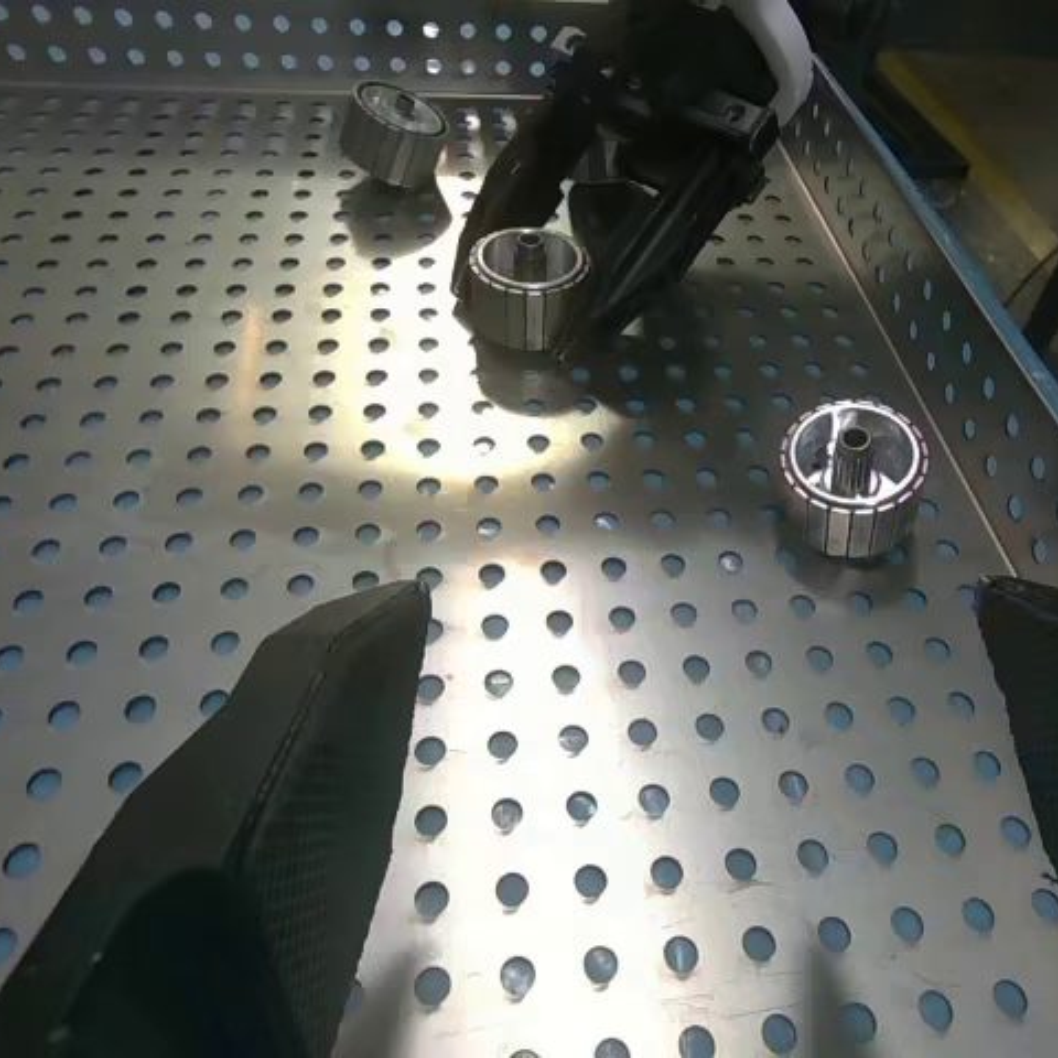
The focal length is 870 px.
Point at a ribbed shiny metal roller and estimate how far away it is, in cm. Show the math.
Location: (856, 452)
Edges: (854, 402), (854, 556)
Span in pixels = 556 - 402 = 154 px
Actual span ≈ 3.9 cm
Distance = focal length · actual span / span in pixels = 870 · 3.9 / 154 = 22.0 cm
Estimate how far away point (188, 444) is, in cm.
22.7
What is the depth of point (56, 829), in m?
0.163
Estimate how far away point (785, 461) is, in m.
0.220
